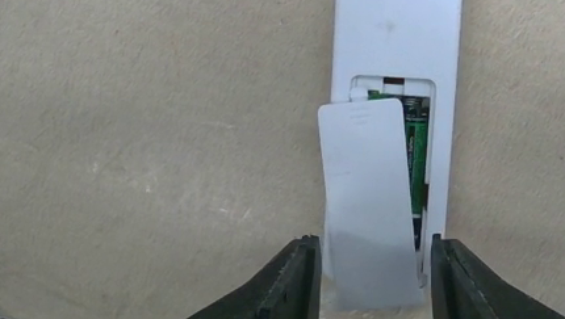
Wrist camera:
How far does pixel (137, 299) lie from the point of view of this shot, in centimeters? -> 20.8 centimeters
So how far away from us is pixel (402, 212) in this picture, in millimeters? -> 161 millimeters
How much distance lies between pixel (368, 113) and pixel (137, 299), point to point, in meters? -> 0.107 meters
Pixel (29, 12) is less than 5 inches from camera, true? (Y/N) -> N
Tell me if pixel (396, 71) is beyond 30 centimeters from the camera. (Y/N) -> N
